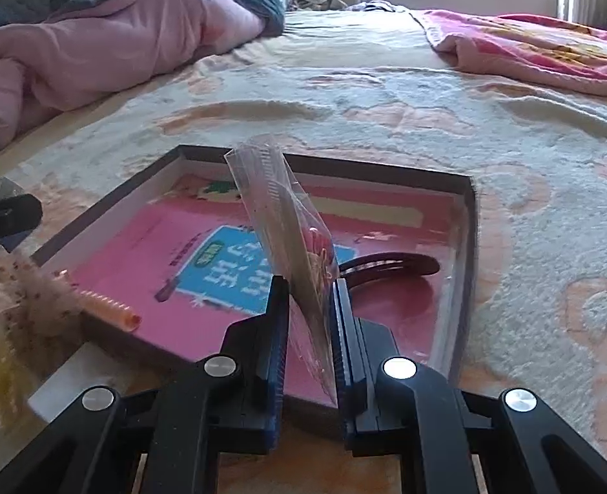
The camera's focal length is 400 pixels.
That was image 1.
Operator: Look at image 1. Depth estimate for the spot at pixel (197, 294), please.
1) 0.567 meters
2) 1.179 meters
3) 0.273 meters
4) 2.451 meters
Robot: 3
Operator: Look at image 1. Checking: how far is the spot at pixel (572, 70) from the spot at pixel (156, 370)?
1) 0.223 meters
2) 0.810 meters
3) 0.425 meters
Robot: 2
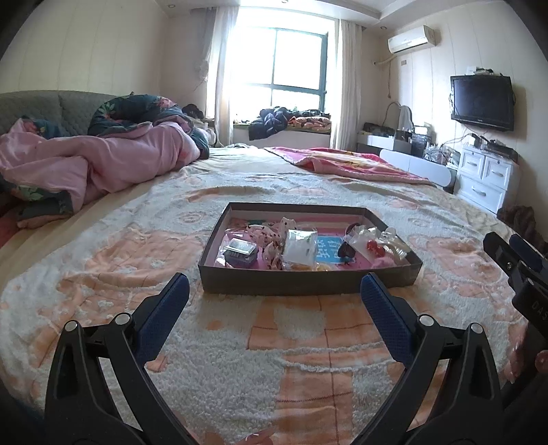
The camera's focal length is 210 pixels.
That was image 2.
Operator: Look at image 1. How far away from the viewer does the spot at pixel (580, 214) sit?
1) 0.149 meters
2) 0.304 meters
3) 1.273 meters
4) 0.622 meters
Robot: 2
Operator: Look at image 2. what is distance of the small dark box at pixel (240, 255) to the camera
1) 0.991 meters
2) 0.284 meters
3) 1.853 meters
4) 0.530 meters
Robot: 2
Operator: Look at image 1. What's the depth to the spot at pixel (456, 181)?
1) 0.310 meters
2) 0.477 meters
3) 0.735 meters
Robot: 1
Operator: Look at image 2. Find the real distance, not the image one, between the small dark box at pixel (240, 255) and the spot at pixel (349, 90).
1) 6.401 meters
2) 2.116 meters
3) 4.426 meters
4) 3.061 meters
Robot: 4
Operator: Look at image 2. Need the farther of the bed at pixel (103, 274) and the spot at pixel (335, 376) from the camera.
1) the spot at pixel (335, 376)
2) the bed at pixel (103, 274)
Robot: 2
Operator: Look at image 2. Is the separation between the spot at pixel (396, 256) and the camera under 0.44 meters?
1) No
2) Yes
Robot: 2
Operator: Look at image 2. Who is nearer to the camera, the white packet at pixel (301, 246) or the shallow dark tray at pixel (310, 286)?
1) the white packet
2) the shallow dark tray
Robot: 2
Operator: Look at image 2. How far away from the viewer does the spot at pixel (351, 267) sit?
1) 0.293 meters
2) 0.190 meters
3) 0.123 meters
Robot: 1
